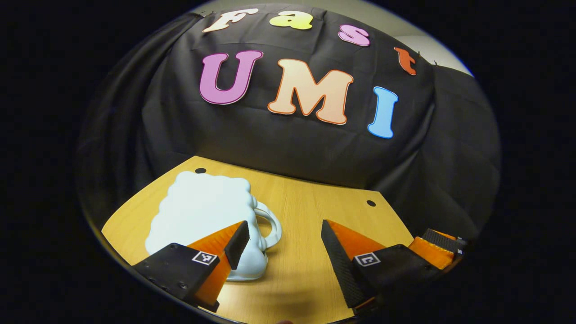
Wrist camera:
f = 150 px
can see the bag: no
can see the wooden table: yes
